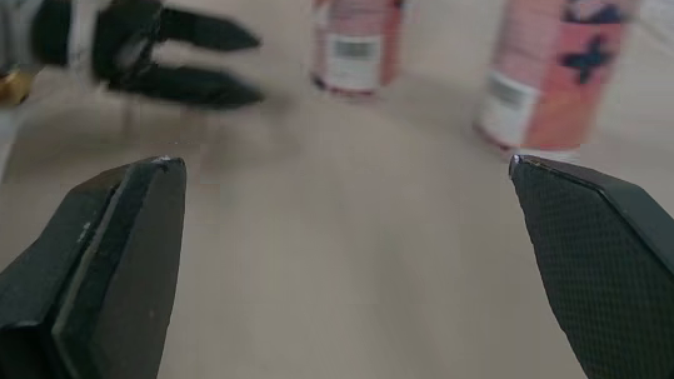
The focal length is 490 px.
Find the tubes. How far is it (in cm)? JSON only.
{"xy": [569, 16], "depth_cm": 25.2}
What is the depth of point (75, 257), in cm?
6.0
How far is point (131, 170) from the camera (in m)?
0.079
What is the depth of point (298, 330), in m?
0.216
